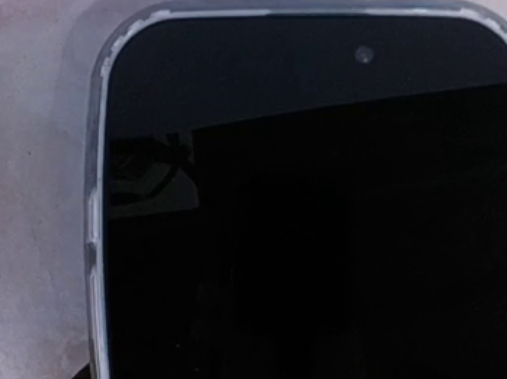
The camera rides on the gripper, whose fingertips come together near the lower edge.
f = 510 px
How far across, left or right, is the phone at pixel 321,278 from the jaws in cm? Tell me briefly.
It's 0.1 centimetres to the left.
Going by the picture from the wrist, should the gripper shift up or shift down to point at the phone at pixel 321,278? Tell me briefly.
Should be up.
